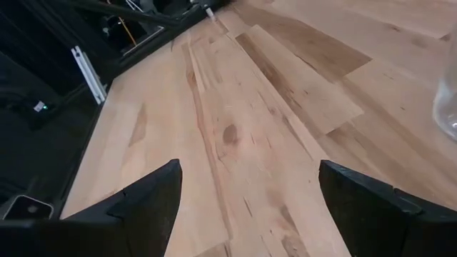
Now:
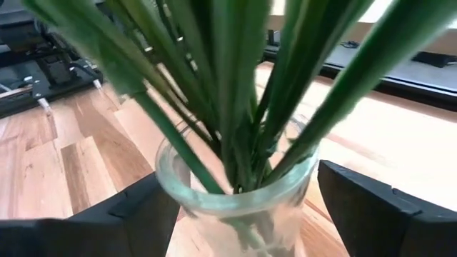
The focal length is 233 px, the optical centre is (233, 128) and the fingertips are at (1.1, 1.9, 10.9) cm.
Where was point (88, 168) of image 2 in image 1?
[262, 44]
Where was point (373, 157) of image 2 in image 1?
out of view
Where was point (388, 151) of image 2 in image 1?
out of view
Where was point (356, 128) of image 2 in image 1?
out of view
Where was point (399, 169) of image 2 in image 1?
out of view
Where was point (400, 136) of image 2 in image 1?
out of view
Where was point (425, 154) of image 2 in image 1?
out of view
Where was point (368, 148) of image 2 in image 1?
out of view
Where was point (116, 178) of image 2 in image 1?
[290, 45]
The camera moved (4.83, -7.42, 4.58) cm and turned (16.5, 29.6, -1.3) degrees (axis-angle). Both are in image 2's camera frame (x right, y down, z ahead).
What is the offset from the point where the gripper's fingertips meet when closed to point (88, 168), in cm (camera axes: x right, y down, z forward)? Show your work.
In image 1: (262, 44)
Lens distortion: small
Without the rotation = (262, 44) rotated by (-16.5, -29.6, 1.3) degrees = (139, 112)
Parallax in y = 112 - 168 = -56 px
Pixels from centre = 112 - 128 = -16 px
Depth = (focal length * move down - pixels from centre * move ahead) / parallax = (233 * (-7.42) - (-16) * 4.58) / (-56) = (-1728.86 - (-73.28)) / (-56) = -1655.58 / (-56) = 29.6 cm
Right of the camera: about -18.7 cm
Down from the camera: about 5.2 cm
Offset = (right, down, depth) - fingertips = (-18.7, 5.2, 29.6) - (1.1, 1.9, 10.9) = (-19.8, 3.3, 18.7) cm
Would closing now pinch that exact spot? no
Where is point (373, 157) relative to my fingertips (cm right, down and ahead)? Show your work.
In image 1: out of view, so can't triangulate
Estimated depth: about 24.0 cm
Right of the camera: about 14.6 cm
Down from the camera: about 3.1 cm
Offset = (right, down, depth) - fingertips = (14.6, 3.1, 24.0) - (1.1, 1.9, 10.9) = (13.5, 1.2, 13.1) cm
Would closing now pinch that exact spot? no
